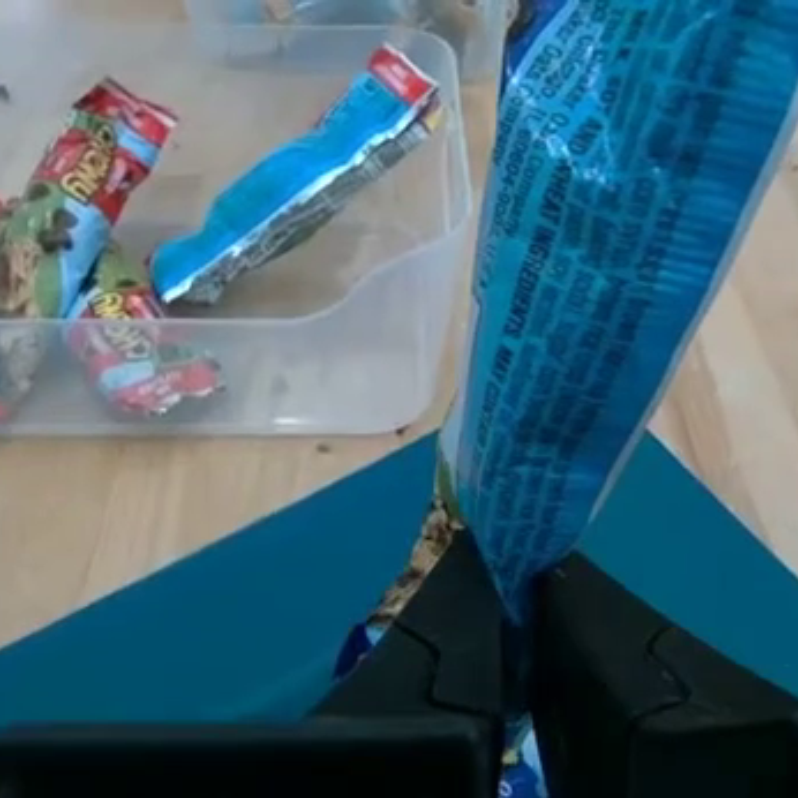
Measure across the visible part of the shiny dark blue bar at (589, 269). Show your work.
Real size ≈ 2.5 cm
Edges: (483, 217), (694, 321)
Size in pixels = sqrt((694 - 483)^2 + (321 - 217)^2) = 235 px
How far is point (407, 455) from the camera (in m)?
0.17
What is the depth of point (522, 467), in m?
0.08
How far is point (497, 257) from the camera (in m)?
0.08
